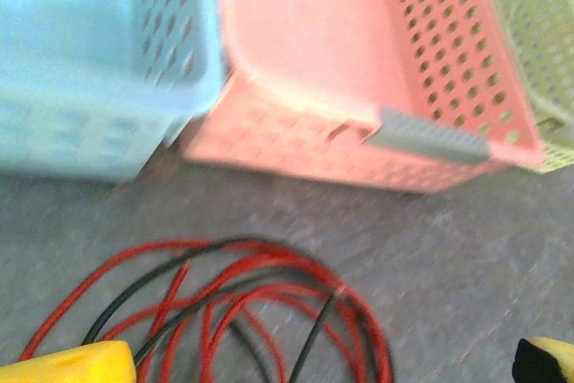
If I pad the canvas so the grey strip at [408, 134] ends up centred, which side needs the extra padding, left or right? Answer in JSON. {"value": "right"}
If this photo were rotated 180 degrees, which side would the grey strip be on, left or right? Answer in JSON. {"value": "left"}
